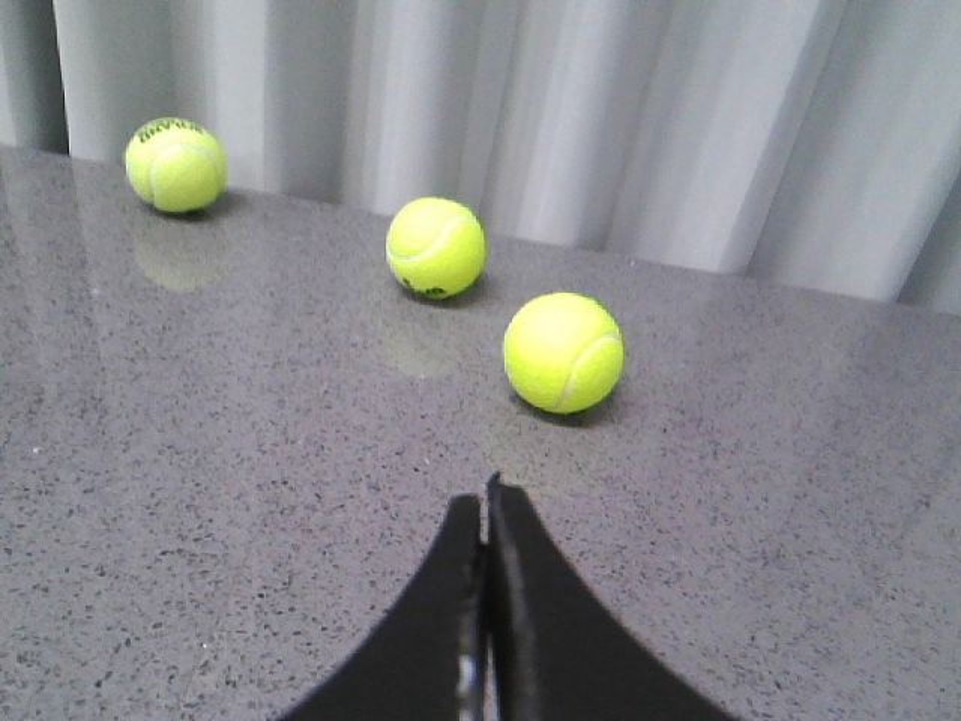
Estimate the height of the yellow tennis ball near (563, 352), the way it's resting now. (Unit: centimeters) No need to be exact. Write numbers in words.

Six centimetres.

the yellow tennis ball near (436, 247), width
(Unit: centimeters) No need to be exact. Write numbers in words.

Seven centimetres.

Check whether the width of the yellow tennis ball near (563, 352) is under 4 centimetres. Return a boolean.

False

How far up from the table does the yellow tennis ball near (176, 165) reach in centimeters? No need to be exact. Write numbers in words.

Six centimetres.

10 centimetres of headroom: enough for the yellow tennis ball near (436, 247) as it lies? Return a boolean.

True

